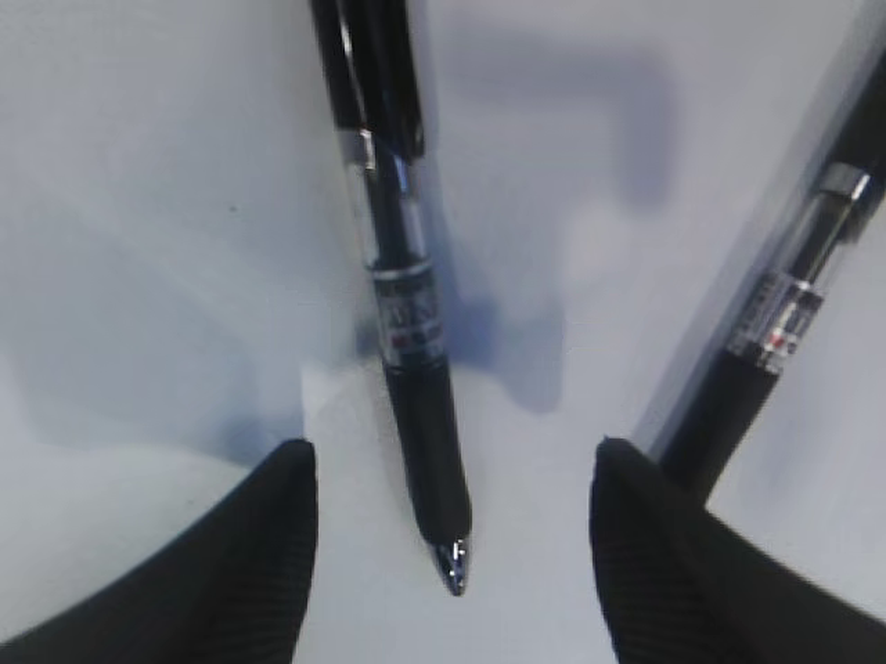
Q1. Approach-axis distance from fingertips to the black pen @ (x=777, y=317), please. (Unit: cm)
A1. Something like 2.8 cm.

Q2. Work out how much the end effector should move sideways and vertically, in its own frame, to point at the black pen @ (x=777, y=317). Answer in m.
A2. The alignment correction needed for the black pen @ (x=777, y=317) in the gripper's frame is 0.065 m to the right and 0.022 m up.

